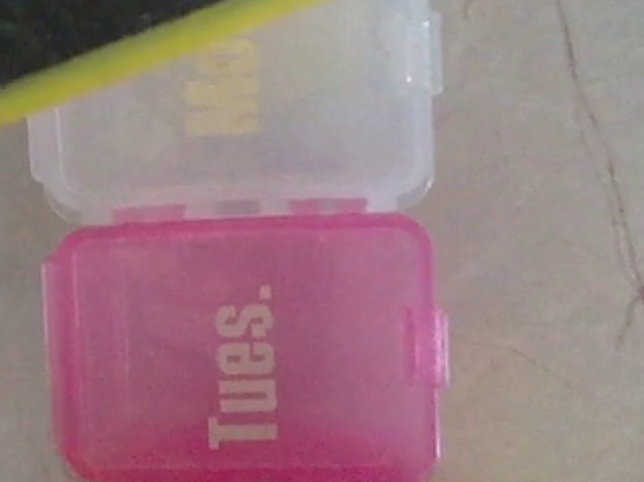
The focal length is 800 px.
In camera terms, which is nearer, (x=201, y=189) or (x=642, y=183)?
(x=201, y=189)

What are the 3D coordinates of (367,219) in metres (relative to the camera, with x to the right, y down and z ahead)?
(0.005, -0.002, 0.085)

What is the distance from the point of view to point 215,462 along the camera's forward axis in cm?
9.1

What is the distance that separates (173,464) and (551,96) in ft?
0.210

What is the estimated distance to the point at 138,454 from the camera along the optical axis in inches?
3.51

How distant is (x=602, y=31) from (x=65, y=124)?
2.57 inches

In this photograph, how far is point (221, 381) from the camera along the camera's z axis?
0.293ft

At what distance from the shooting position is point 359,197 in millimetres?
85

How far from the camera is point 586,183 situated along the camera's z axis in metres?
0.104

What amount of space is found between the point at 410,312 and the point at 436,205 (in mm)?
20

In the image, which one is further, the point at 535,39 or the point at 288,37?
the point at 535,39

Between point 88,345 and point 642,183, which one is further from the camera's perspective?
point 642,183

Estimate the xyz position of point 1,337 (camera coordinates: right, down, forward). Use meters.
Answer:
(-0.044, 0.013, 0.105)

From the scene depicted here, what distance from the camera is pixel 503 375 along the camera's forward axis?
0.108m

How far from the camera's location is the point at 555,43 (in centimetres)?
10.0

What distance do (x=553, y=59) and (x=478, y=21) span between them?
10 millimetres

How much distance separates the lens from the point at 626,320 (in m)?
0.107

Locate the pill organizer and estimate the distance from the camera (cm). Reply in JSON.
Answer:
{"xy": [242, 359], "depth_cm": 8.9}
